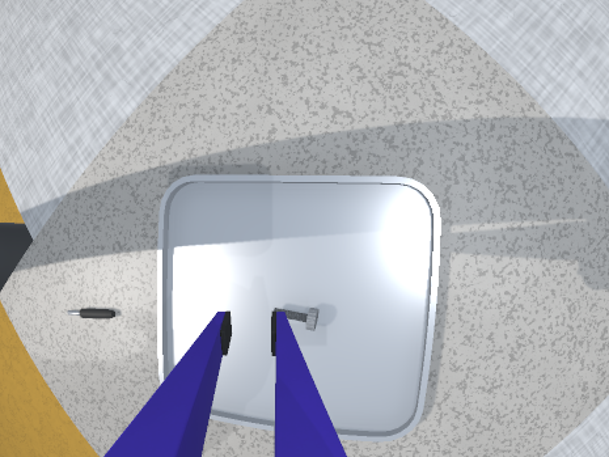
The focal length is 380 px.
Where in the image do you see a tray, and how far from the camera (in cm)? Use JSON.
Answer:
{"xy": [300, 266], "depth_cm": 24.2}

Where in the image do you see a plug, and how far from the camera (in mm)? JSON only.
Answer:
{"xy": [93, 313], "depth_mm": 266}

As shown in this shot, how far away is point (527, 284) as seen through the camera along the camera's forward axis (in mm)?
218

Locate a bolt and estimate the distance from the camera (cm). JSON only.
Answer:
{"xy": [303, 317], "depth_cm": 23.1}

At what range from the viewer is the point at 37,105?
0.292 metres

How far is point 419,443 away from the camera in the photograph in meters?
0.230

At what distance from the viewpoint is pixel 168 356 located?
0.260 metres

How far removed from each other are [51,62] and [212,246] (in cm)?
26.3

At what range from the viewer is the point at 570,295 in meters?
0.212

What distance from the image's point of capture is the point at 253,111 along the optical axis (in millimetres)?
250

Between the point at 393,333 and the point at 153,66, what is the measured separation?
26.9 centimetres

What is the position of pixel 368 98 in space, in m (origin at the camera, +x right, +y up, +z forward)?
(0.043, 0.085, 0.236)

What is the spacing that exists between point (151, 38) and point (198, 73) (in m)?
0.065

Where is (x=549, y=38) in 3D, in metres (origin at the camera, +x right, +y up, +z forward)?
(0.185, 0.134, 0.212)

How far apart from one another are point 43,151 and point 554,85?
0.434m

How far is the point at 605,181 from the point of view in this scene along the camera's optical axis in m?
0.207

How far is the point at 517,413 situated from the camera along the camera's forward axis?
0.713 ft

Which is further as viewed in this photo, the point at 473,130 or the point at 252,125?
the point at 252,125
